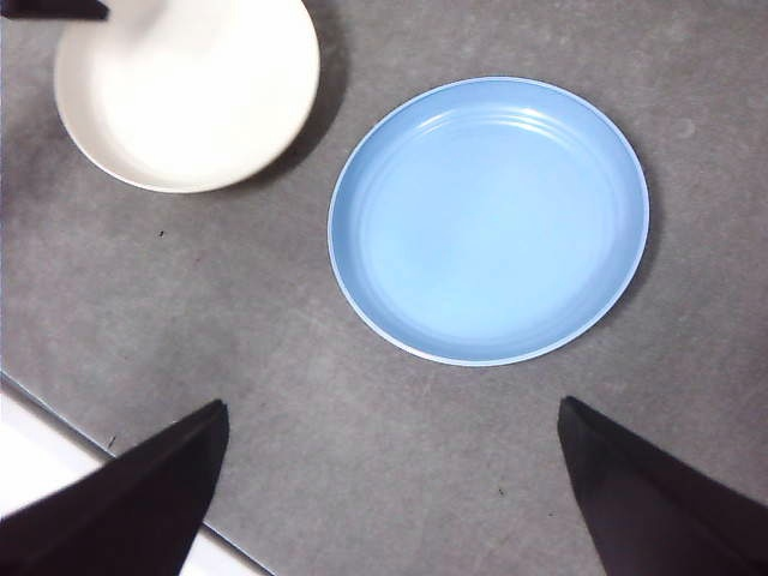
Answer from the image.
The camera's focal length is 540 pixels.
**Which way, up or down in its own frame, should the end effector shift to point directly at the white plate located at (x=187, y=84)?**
up

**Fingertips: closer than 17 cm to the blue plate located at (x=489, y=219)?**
no

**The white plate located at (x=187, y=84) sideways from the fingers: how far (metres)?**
left: 0.172 m

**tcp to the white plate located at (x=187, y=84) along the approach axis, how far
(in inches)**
roughly 15.0 in

